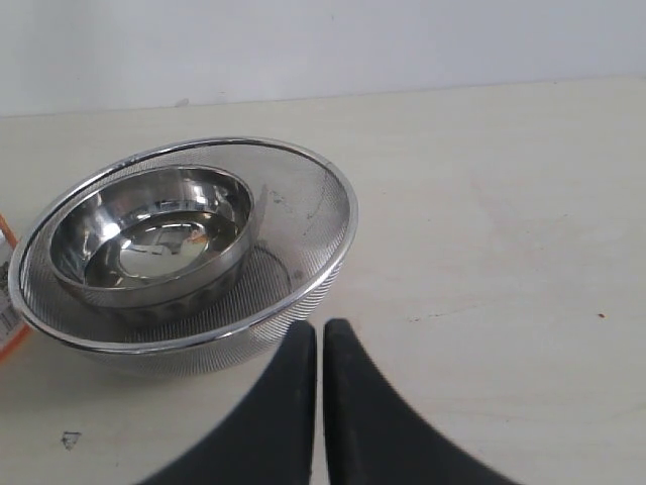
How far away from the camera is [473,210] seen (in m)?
0.421

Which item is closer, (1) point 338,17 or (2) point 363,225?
(2) point 363,225

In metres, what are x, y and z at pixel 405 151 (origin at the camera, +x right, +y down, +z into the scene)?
(0.087, -0.073, 0.518)

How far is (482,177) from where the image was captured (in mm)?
463

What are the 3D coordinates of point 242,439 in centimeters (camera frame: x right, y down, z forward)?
(-1.1, 3.0, 6.9)

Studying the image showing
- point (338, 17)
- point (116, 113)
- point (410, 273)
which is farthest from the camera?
point (116, 113)

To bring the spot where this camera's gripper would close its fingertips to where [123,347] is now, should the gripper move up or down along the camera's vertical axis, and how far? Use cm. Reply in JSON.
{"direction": "down", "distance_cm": 2.3}

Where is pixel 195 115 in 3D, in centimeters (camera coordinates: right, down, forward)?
(-16.3, -13.6, 64.3)

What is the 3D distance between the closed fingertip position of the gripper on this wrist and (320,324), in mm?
213

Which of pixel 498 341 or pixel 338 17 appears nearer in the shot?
pixel 498 341

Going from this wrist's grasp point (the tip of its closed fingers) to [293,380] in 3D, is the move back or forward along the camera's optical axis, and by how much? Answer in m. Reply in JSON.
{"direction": "back", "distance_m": 0.033}

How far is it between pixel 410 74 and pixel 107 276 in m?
0.461

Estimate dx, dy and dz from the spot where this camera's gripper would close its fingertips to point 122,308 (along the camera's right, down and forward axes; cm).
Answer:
(-10.3, 1.4, 14.1)

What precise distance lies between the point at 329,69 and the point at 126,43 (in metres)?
0.253

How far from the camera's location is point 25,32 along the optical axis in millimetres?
616

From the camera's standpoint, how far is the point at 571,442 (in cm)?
25.3

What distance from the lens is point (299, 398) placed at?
0.268 feet

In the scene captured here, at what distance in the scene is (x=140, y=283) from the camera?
0.978ft

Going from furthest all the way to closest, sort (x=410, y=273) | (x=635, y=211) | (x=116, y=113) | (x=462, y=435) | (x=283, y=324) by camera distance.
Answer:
(x=116, y=113), (x=635, y=211), (x=410, y=273), (x=462, y=435), (x=283, y=324)

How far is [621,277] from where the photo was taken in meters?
0.343

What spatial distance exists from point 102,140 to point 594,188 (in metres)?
0.529

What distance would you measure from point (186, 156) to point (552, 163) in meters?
0.334

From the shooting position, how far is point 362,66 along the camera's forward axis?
0.629 meters

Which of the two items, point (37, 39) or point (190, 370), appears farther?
point (37, 39)

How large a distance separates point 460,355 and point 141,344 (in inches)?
7.24

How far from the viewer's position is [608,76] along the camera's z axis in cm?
62.9

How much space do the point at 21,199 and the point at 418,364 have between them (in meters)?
0.424
